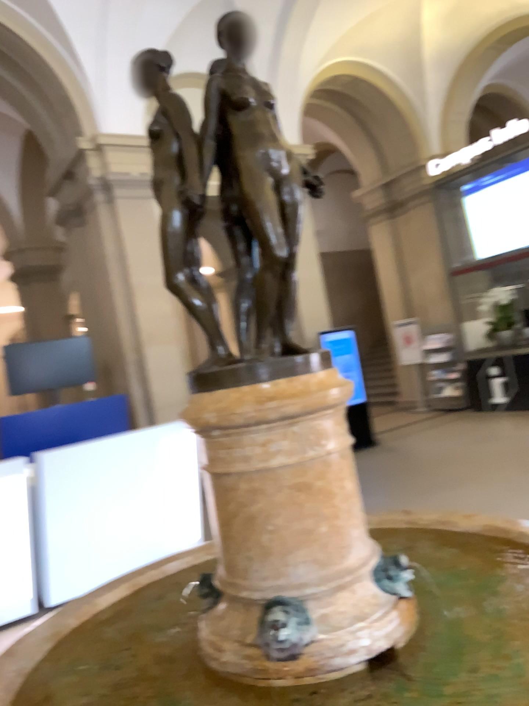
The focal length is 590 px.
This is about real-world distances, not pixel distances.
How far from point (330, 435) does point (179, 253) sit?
0.68m

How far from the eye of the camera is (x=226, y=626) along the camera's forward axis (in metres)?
1.63

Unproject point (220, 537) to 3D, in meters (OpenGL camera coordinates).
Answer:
(-0.13, -0.52, -1.66)

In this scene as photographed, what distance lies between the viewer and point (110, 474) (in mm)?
4820

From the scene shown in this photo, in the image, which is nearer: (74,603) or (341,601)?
(341,601)

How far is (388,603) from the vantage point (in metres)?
1.62

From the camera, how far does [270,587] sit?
159cm

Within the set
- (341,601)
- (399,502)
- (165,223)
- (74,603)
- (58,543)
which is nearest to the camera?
(341,601)

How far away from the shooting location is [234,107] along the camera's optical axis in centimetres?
163

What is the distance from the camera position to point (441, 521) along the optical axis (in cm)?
240

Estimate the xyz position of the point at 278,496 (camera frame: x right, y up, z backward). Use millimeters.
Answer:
(34, -386, -1577)

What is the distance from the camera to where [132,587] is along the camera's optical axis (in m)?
2.33

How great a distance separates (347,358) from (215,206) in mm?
617

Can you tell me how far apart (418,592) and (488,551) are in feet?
1.45

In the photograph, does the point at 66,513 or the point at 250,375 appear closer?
the point at 250,375

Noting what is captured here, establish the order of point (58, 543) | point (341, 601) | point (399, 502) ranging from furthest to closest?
point (58, 543), point (399, 502), point (341, 601)

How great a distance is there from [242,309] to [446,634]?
44.6 inches

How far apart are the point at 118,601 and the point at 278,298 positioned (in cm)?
137

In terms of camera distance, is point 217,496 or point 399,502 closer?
point 217,496

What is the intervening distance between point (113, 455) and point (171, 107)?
11.7 ft

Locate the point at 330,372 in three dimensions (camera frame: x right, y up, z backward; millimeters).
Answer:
(181, -59, -1650)

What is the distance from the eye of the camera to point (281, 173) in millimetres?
1654

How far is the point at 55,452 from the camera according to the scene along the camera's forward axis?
450 cm
